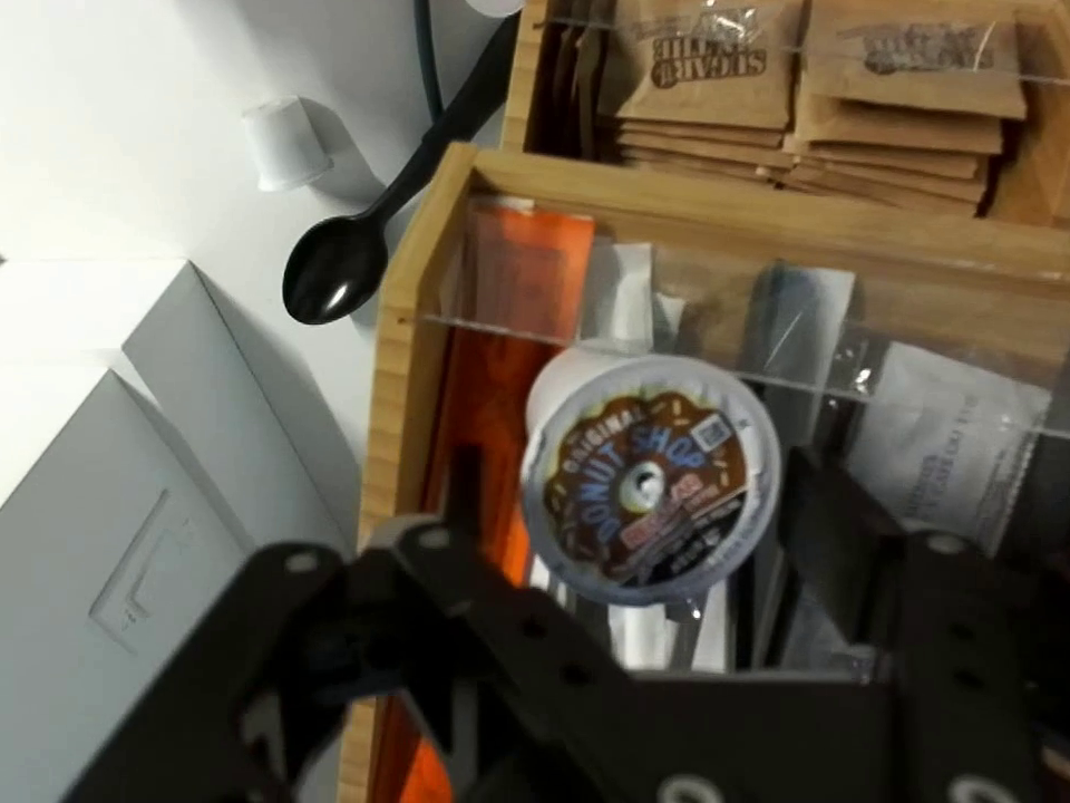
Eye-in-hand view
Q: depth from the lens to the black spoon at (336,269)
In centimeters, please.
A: That's 57.1cm.
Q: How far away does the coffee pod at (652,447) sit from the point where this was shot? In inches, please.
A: It's roughly 6.0in from the lens.
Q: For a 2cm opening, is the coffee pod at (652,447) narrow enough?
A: No
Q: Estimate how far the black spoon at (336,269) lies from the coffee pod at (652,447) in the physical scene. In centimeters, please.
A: Best guess: 45.1cm.
